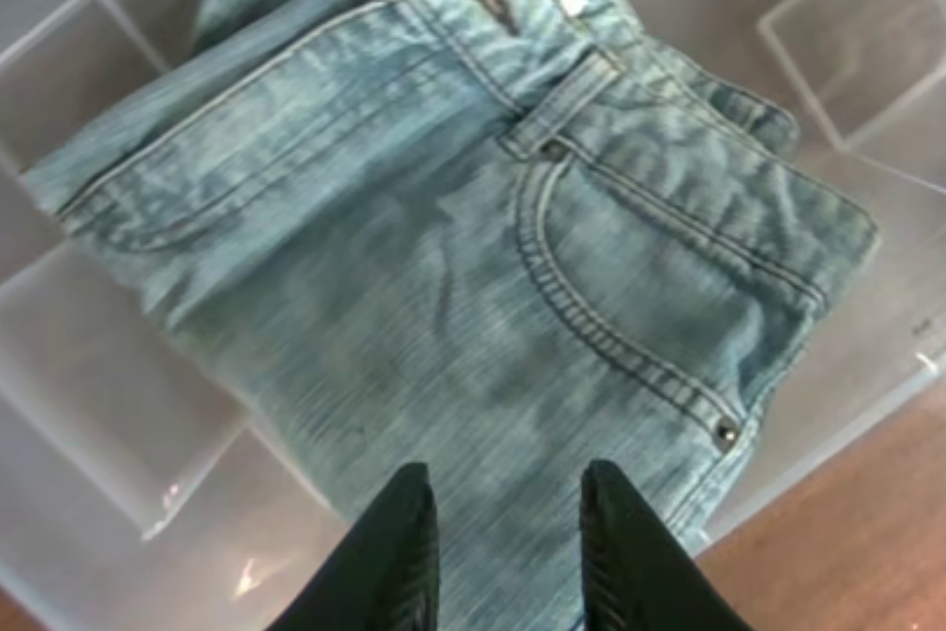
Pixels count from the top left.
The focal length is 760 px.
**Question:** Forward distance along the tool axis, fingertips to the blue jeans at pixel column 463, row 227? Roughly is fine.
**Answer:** The blue jeans at pixel column 463, row 227: 6 inches.

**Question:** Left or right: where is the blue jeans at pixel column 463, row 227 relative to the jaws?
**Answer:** Hmm, left.

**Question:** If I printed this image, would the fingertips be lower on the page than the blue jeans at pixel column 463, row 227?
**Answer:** Yes.

